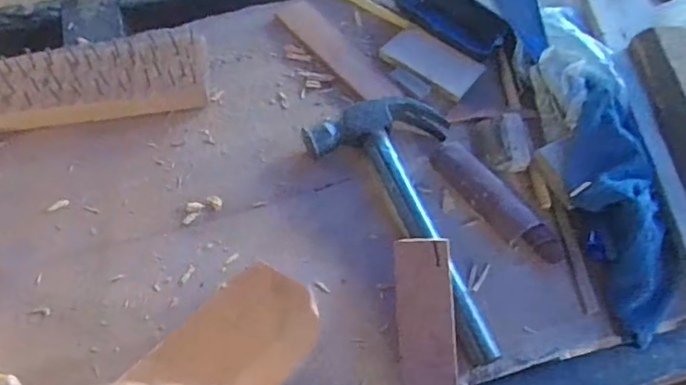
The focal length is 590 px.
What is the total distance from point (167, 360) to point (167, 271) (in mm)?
92

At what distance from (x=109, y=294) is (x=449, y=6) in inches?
16.26

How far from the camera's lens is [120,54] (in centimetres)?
53.5

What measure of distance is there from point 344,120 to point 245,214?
0.115 m

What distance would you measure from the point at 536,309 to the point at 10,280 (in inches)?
15.89

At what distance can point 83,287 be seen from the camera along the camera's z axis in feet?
1.490

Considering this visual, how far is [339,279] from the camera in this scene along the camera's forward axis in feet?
1.513

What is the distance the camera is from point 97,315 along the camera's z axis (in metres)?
0.443

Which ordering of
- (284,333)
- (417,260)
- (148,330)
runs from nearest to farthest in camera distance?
(284,333) < (417,260) < (148,330)

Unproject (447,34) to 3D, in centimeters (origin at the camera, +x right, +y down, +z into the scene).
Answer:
(10.3, -15.5, 57.7)

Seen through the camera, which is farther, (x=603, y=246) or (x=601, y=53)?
(x=601, y=53)

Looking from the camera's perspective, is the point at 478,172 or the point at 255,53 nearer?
the point at 478,172

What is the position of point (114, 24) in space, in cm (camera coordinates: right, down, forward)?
(-24.1, -17.8, 62.2)

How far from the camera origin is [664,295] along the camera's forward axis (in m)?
0.442

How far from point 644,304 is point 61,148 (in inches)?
19.41

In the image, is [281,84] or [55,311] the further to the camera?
[281,84]

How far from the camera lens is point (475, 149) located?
51.1 centimetres

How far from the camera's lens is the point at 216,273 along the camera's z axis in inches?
18.20

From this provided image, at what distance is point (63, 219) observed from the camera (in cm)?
48.5

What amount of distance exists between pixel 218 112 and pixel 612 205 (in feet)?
1.128

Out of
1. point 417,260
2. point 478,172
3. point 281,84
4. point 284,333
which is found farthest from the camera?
point 281,84

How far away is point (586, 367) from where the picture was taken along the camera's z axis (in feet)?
1.448

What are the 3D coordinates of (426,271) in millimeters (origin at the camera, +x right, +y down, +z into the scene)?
(56, 53, 393)
